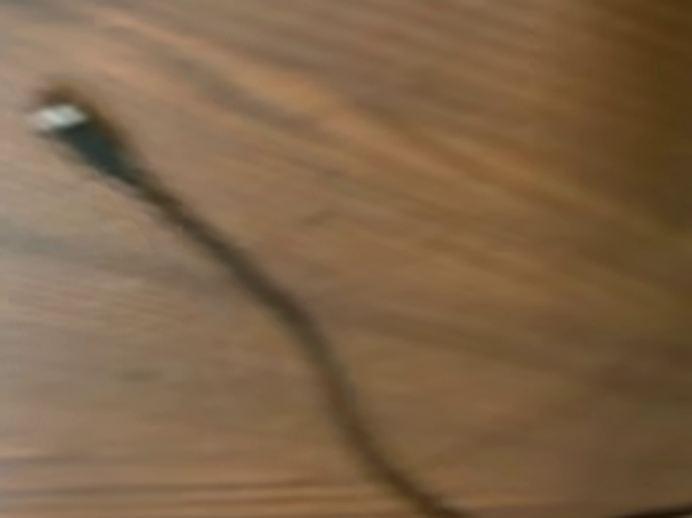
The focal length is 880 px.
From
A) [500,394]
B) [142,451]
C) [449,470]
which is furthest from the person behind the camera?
[449,470]

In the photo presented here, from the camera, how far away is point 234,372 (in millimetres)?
315

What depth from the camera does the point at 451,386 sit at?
357mm

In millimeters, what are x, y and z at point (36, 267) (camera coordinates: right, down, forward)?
(-91, 2, 262)

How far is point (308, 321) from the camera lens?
0.309 metres

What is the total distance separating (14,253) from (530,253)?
0.174m

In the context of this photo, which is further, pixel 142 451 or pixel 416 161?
pixel 142 451

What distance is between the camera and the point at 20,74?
222 mm

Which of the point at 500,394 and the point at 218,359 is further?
the point at 500,394

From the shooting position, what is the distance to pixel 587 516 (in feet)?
1.512

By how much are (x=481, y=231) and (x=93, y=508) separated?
181 mm

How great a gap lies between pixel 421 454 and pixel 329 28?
0.208 metres

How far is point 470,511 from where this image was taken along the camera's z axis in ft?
1.385

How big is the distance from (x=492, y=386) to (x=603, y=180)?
104 millimetres

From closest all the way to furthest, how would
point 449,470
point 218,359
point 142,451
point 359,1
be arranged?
point 359,1
point 218,359
point 142,451
point 449,470

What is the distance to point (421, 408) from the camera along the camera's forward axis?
36.1 centimetres

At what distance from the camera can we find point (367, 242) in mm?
294

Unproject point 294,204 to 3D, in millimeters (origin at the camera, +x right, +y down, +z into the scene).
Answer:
(-16, -17, 274)

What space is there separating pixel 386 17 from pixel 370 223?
7.2cm

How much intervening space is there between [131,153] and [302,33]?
5.8 cm

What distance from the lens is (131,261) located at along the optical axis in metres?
0.271

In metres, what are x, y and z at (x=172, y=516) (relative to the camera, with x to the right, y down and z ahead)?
(-0.069, 0.103, 0.359)

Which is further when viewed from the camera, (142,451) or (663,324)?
(663,324)
